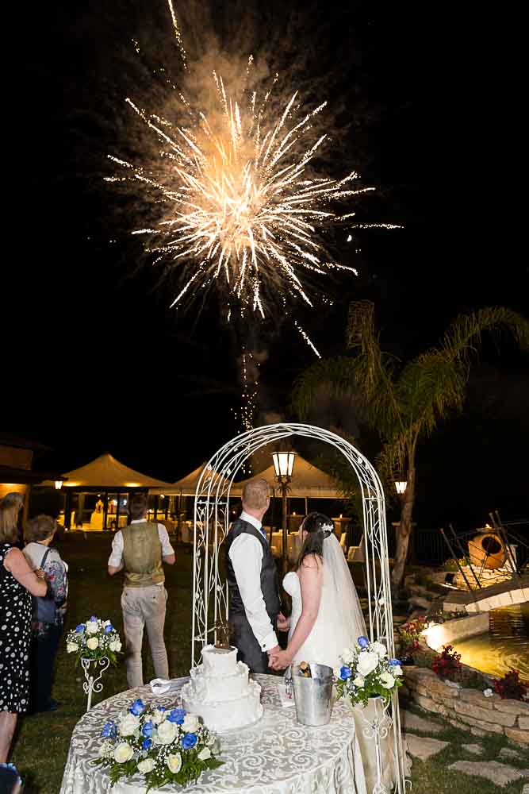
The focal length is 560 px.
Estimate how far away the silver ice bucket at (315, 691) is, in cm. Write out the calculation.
Opposite edges: (312, 663), (312, 727)
Actual size ≈ 34.1 cm
Size in the image = 727 - 663 = 64 px
Distance = focal length * actual size / size in the image = 560 * 34.1 / 64 = 298.4 cm
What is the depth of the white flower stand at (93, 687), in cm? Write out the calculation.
Opposite edges: (82, 658), (87, 712)
Actual size ≈ 36.9 cm
Size in the image = sqrt((87 - 82)^2 + (712 - 658)^2) = 54 px
Distance = focal length * actual size / size in the image = 560 * 36.9 / 54 = 382.7 cm
